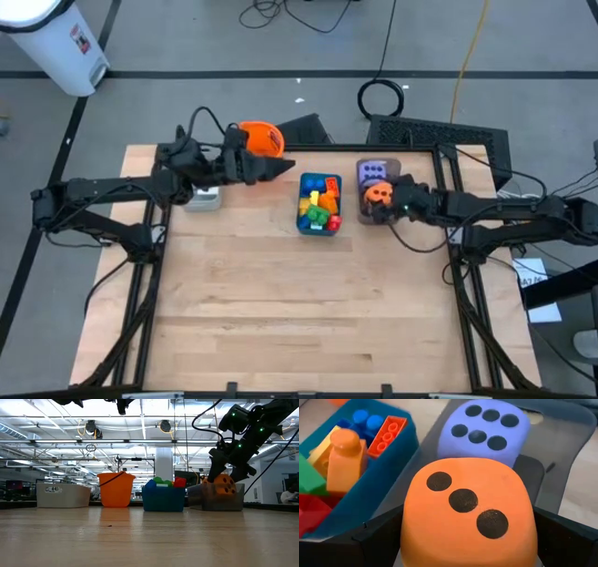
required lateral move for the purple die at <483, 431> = right
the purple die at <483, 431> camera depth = 14.2 cm
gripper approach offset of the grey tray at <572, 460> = 10.5 cm
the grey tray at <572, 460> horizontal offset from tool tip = right: 15.6 cm
